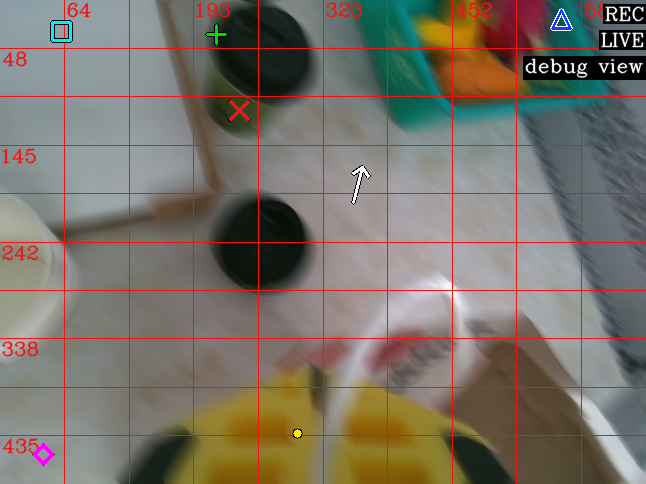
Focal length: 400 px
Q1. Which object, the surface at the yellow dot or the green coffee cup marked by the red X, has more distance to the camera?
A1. The green coffee cup marked by the red X is deeper.

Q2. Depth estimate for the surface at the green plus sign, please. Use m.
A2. I'd estimate 0.316 metres.

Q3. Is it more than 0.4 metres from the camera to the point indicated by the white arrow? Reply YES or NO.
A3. YES

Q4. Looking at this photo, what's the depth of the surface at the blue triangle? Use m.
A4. Approximately 0.589 metres.

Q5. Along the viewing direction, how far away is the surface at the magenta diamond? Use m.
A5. Approximately 0.299 metres.

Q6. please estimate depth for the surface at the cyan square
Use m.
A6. The depth is 0.341 metres.

